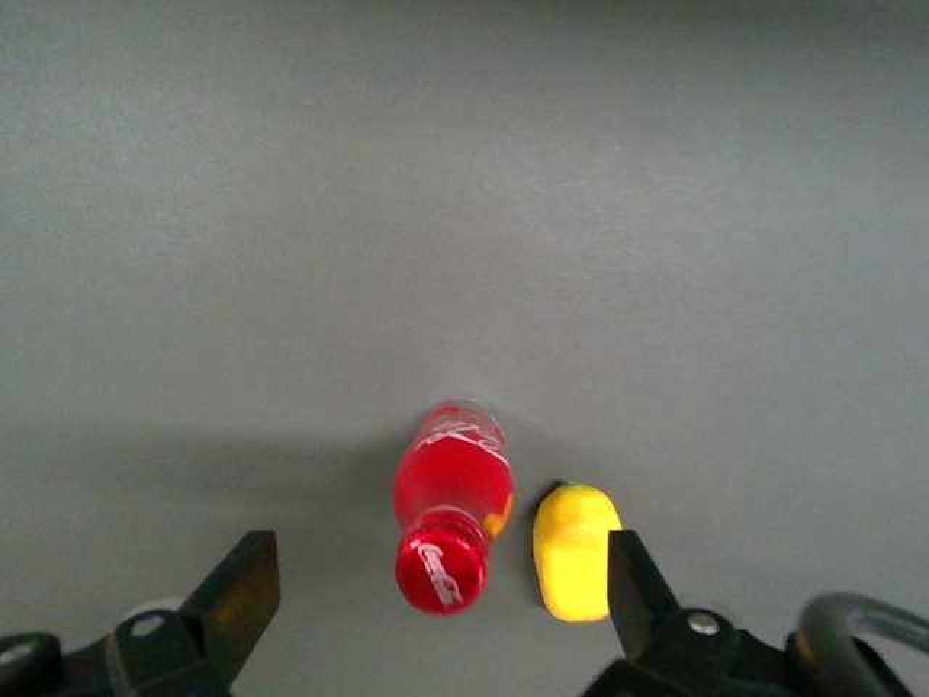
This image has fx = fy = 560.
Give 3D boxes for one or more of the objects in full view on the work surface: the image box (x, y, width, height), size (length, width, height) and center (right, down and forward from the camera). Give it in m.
red bottle: [393, 401, 121, 213], [0.045, 0.037, 0.187], [-0.003, 0.052, 0.251] m

